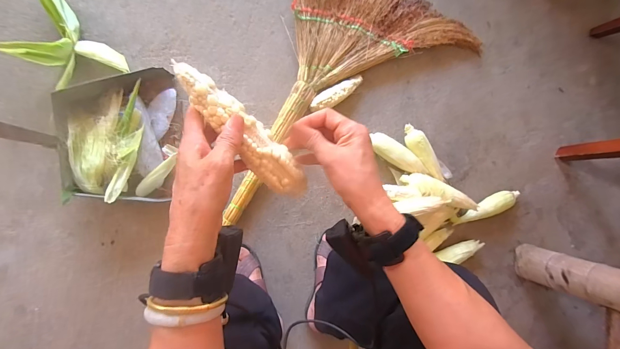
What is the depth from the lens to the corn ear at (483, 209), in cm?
82.6
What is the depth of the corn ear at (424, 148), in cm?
80.2
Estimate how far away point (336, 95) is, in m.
0.750
